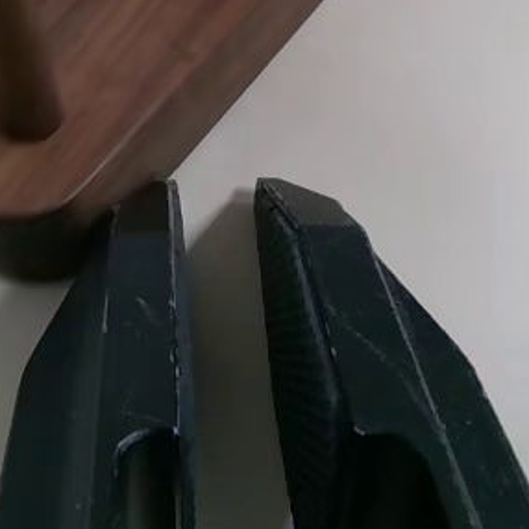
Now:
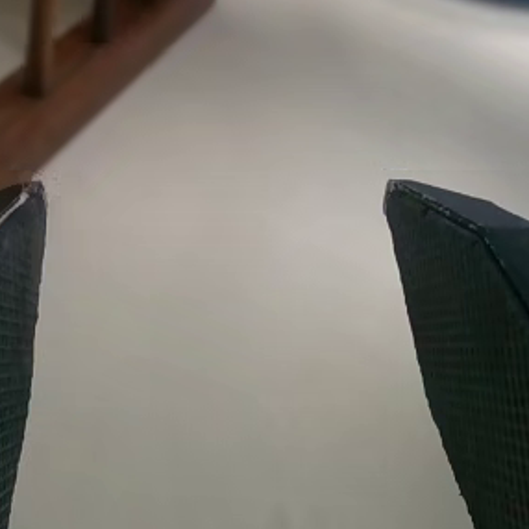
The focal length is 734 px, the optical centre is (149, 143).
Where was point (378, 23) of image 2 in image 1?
out of view
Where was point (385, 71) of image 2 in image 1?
out of view
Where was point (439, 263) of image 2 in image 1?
on the gripper
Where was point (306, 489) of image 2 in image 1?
out of view
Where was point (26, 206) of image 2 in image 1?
on the gripper
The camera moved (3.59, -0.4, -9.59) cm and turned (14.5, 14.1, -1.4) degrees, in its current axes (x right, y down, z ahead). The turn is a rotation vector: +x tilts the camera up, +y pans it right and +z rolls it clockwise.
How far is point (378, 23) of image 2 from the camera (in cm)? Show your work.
Same point in image 1: out of view, so can't triangulate
Depth by eye ≈ 33.9 cm
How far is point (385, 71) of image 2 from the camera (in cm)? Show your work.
Same point in image 1: out of view, so can't triangulate
Depth by eye ≈ 30.9 cm
